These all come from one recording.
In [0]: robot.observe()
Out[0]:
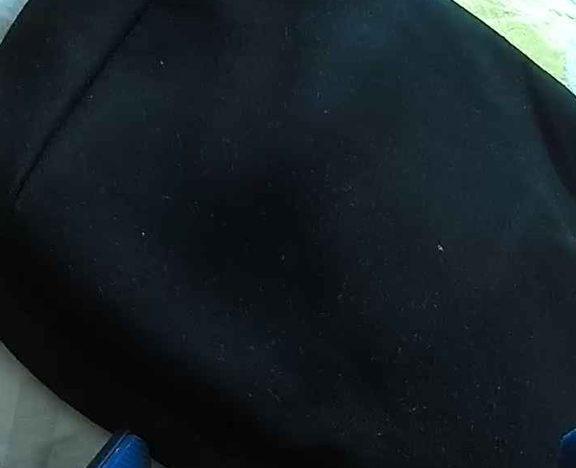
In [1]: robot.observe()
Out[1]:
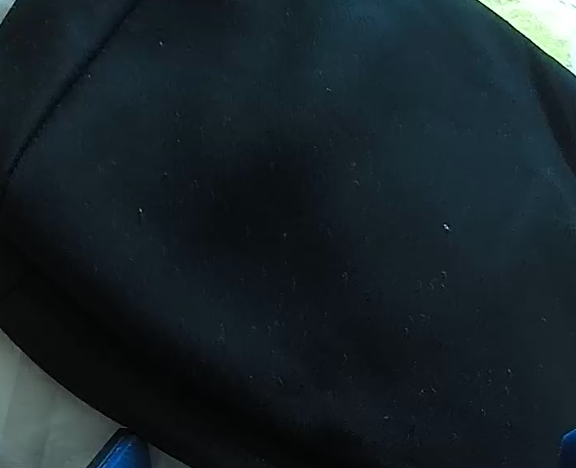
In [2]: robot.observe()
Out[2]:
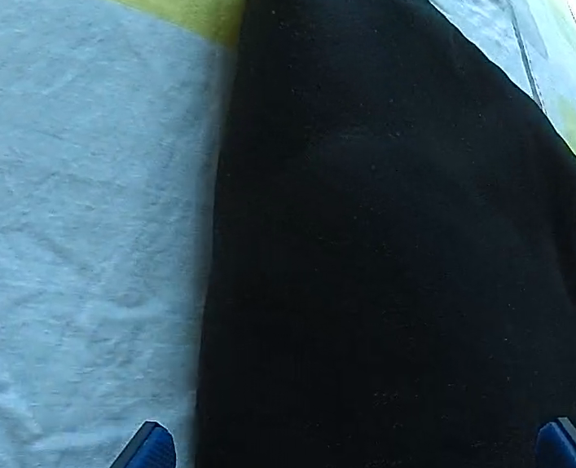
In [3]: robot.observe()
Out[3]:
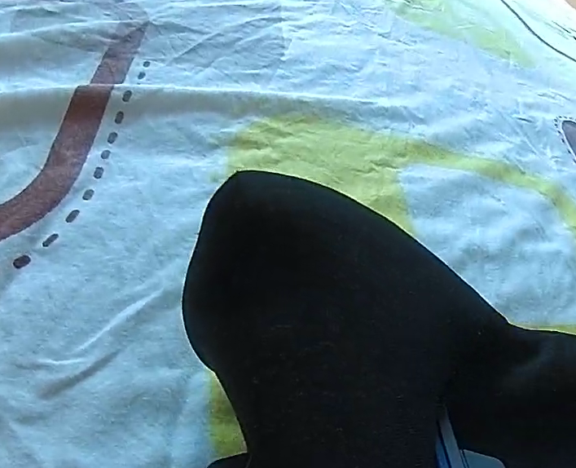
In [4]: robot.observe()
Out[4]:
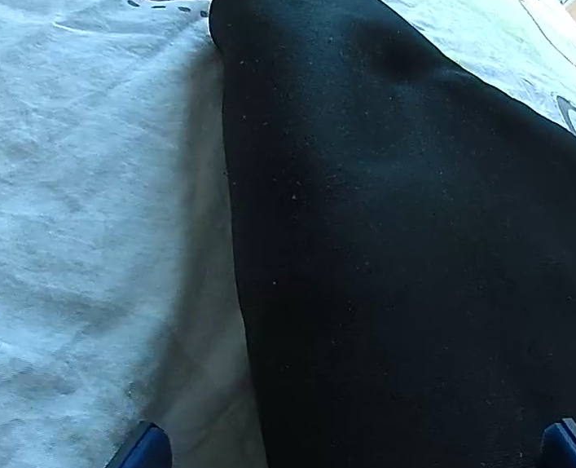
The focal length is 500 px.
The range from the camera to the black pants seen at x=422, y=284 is 107mm.
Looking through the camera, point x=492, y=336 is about 111mm away.
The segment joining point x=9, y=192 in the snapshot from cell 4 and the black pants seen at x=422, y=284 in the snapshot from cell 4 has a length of 102mm.
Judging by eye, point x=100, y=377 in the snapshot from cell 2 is 111mm from the camera.
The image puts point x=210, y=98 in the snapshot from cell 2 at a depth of 163mm.
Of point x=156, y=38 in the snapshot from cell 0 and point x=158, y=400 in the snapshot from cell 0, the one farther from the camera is point x=156, y=38 in the snapshot from cell 0.
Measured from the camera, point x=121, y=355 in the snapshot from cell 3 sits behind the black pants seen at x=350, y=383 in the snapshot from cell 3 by 38mm.
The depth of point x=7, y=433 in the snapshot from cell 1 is 100mm.
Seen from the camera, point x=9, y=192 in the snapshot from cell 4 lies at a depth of 112mm.
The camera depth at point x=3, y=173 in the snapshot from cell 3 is 173mm.
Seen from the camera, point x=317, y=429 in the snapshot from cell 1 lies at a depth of 110mm.
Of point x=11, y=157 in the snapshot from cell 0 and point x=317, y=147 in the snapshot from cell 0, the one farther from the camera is point x=317, y=147 in the snapshot from cell 0.
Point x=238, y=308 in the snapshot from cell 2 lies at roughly 128mm from the camera.
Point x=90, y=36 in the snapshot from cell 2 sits 138mm from the camera.
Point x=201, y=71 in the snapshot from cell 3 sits 258mm from the camera.
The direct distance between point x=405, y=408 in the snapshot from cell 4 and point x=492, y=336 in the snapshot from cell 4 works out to 37mm.
